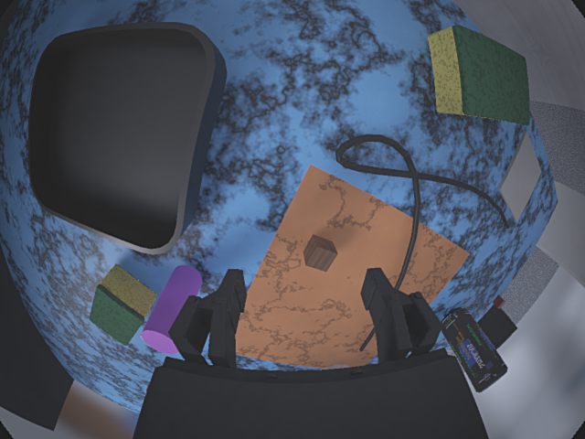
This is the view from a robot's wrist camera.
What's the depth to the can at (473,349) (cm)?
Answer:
About 18.5 centimetres.
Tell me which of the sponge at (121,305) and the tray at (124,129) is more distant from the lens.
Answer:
That's the sponge.
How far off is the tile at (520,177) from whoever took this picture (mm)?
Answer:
It's 161 millimetres away.
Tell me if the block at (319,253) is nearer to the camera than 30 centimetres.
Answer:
Yes
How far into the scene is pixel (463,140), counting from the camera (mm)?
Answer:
147 millimetres from the camera.
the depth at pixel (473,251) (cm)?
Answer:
About 20.5 centimetres.
